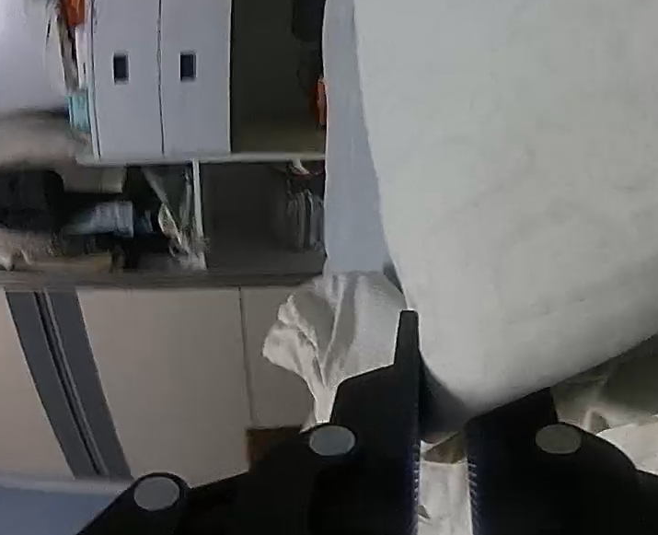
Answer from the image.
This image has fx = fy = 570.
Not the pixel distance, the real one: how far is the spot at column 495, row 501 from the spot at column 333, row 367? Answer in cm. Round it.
approx 38cm
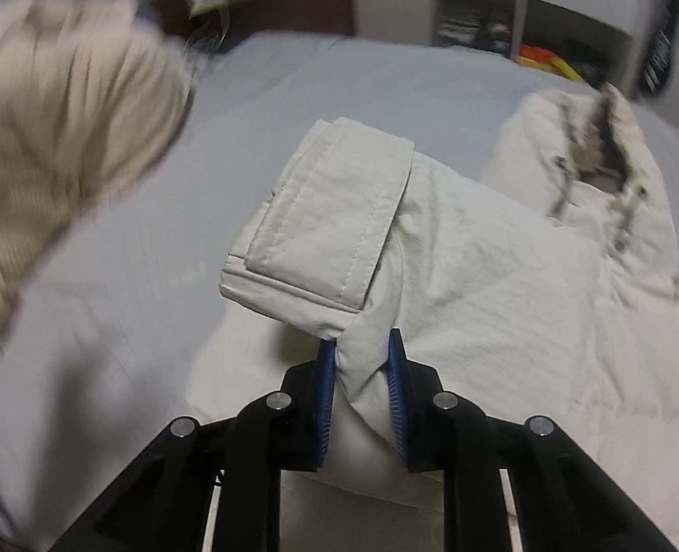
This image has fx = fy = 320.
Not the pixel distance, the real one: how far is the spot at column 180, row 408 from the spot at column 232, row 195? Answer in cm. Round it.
approx 24cm
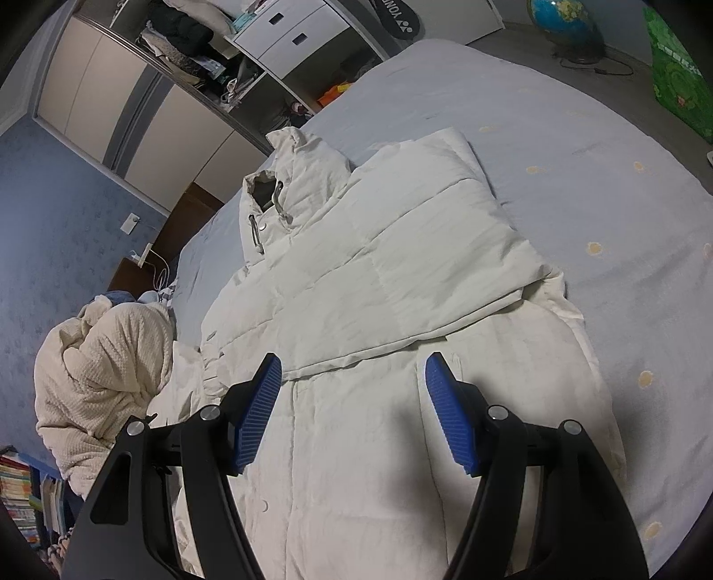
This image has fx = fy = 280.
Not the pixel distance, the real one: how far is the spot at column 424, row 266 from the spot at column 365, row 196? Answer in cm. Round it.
approx 13cm
